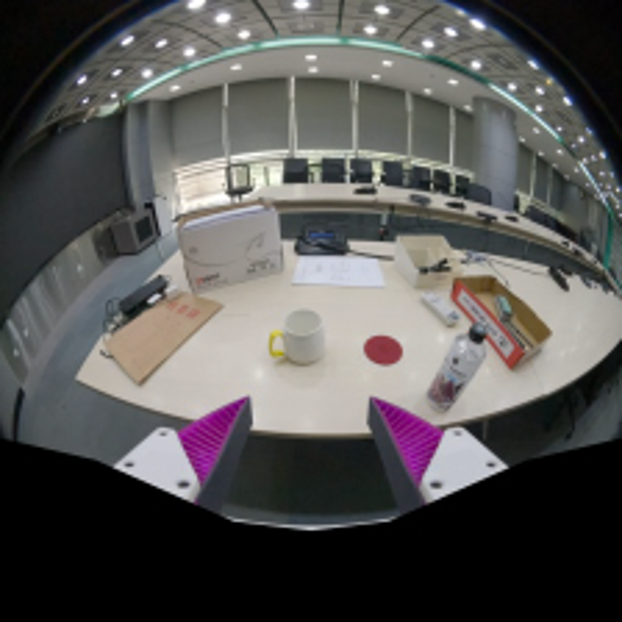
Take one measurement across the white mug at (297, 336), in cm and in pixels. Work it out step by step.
True span ≈ 10.7 cm
Edges: (297, 312), (297, 362)
Span in the image = 362 - 312 = 50 px
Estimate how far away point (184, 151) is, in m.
3.810
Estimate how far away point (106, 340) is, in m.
0.541
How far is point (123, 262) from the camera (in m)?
2.923
